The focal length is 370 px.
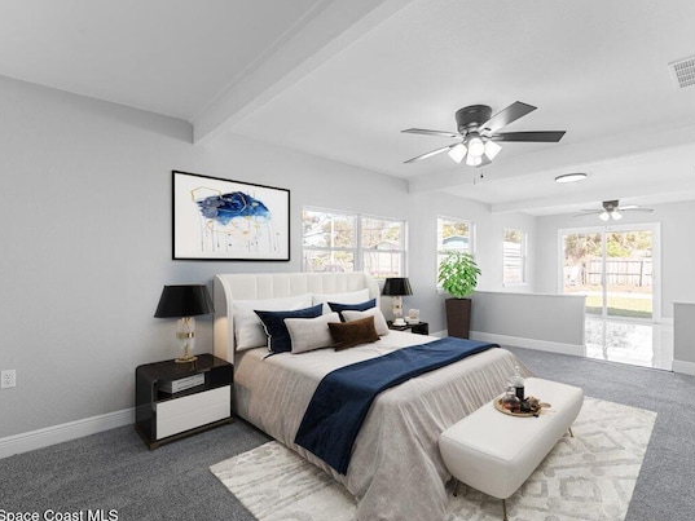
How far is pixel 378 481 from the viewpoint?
6.08ft

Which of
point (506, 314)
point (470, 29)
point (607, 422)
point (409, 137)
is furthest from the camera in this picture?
point (506, 314)

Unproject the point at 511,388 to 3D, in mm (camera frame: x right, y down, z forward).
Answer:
(1084, 842, 2380)

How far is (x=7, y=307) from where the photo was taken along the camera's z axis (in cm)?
267

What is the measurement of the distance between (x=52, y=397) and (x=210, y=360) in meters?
1.12

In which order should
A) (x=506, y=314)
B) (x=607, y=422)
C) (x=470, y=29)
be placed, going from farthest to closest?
(x=506, y=314), (x=607, y=422), (x=470, y=29)

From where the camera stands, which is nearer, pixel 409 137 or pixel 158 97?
pixel 158 97

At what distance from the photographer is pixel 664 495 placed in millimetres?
2045

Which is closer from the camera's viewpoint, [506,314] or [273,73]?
[273,73]

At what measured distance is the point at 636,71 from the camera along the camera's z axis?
100 inches

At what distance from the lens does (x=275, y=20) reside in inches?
82.0

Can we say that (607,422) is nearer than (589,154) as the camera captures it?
Yes

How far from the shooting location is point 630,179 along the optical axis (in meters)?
5.43

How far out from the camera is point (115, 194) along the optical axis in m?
3.10

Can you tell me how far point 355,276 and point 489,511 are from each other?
9.97 ft

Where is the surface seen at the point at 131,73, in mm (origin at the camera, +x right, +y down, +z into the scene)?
(-1523, -1327, 2671)

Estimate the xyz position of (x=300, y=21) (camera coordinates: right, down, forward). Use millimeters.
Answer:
(-256, -1341, 2092)

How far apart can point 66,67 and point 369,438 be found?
10.3 ft

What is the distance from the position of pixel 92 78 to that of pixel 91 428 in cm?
266

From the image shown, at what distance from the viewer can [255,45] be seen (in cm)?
233

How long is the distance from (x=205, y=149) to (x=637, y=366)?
5.65 metres

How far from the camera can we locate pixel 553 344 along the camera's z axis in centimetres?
540

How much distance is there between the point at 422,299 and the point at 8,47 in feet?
17.1
